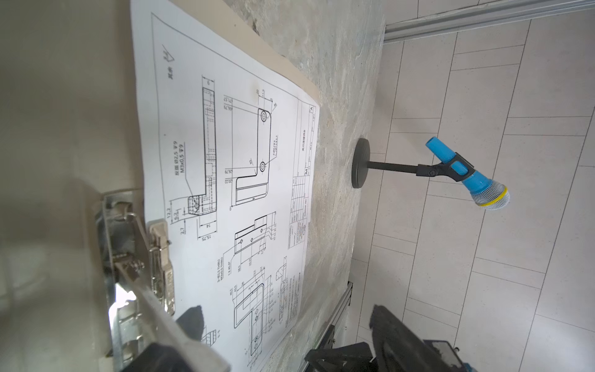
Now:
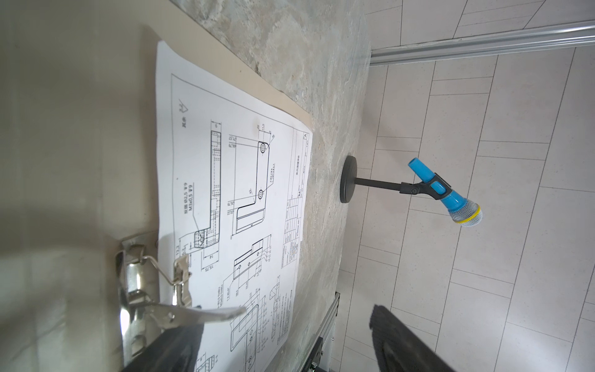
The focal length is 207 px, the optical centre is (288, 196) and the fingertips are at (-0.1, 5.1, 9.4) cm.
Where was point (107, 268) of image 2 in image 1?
[87, 222]
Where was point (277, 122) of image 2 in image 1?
[280, 90]
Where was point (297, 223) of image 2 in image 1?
[304, 203]
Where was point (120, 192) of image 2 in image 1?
[100, 142]
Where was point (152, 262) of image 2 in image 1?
[137, 220]
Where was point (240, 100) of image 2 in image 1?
[236, 58]
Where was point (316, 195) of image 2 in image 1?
[325, 176]
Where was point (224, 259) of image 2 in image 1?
[223, 230]
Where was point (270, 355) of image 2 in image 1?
[278, 337]
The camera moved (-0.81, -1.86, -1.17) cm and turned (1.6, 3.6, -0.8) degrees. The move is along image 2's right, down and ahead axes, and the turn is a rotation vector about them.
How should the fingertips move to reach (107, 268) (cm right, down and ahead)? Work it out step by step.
Same point in image 1: (87, 222)
Lens distortion: small
Corrected for the turn = (87, 222) rotated by (-1.6, -3.6, 0.8) degrees = (59, 227)
Parallax in x = 59 − 107 = -48 px
Pixels from centre = 59 − 288 = -229 px
Depth = (focal length × move right − pixels from centre × move ahead) ÷ parallax = (207 × (-0.81) − (-229) × (-1.17)) ÷ (-48) = (-167.67 − 267.93) ÷ (-48) = -435.6 ÷ (-48) = 9.1 cm
Right of the camera ≈ -8.0 cm
Down from the camera ≈ 2.9 cm
From the fingertips = (right, down, depth) − fingertips = (-8.0, 2.9, 9.1) − (-0.1, 5.1, 9.4) = (-7.9, -2.2, -0.3) cm
Between the fingers? no
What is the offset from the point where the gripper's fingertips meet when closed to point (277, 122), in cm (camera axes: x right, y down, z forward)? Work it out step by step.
Same point in image 1: (280, 90)
Lens distortion: small
Corrected for the turn = (280, 90) rotated by (-1.6, -3.6, 0.8) degrees = (269, 97)
Parallax in y = 97 − 122 = -25 px
Pixels from centre = 97 − 196 = -99 px
Depth = (focal length × move down − pixels from centre × move ahead) ÷ parallax = (207 × (-1.86) − (-99) × (-1.17)) ÷ (-25) = (-385.02 − 115.83) ÷ (-25) = -500.85 ÷ (-25) = 20.0 cm
Right of the camera ≈ -1.1 cm
Down from the camera ≈ -6.7 cm
From the fingertips = (right, down, depth) − fingertips = (-1.1, -6.7, 20.0) − (-0.1, 5.1, 9.4) = (-1.0, -11.8, 10.6) cm
Between the fingers? no
